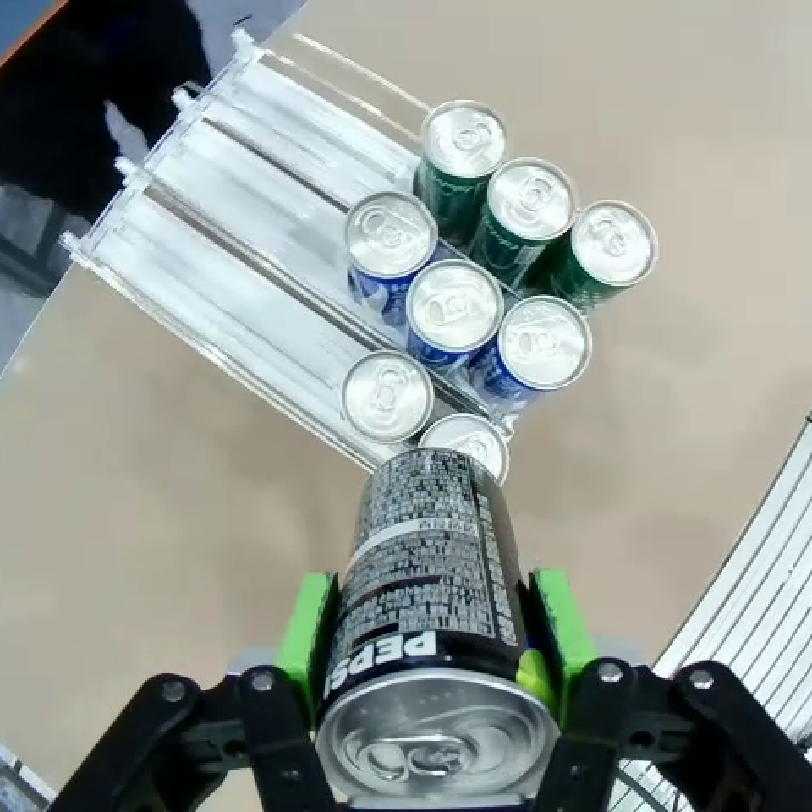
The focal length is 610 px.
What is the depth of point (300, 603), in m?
0.14
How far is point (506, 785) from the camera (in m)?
0.11
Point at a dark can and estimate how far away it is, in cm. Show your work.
Location: (462, 134)
Edge pixels: (422, 156), (487, 182)
Apparent size = √((487 - 422)² + (182 - 156)²) = 70 px
Physical size ≈ 4.0 cm
Depth = focal length · physical size / apparent size = 610 · 4.0 / 70 = 34.9 cm
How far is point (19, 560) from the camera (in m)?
0.43
